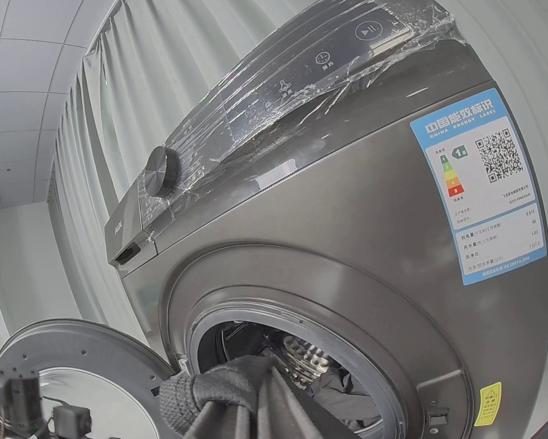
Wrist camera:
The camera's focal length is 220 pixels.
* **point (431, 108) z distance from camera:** 116 mm.
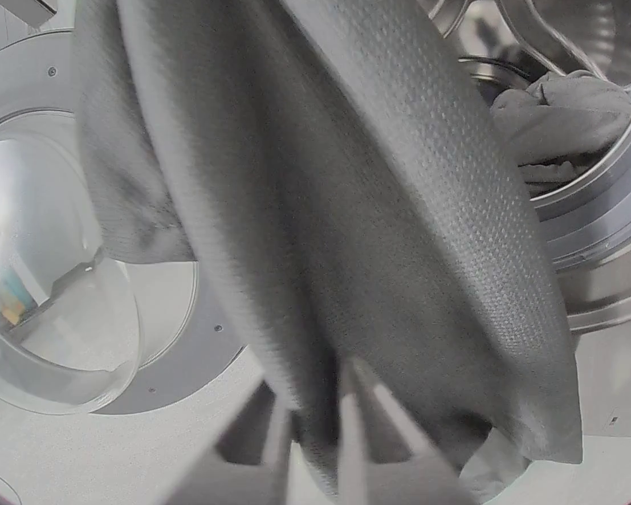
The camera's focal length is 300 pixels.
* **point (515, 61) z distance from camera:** 300 mm.
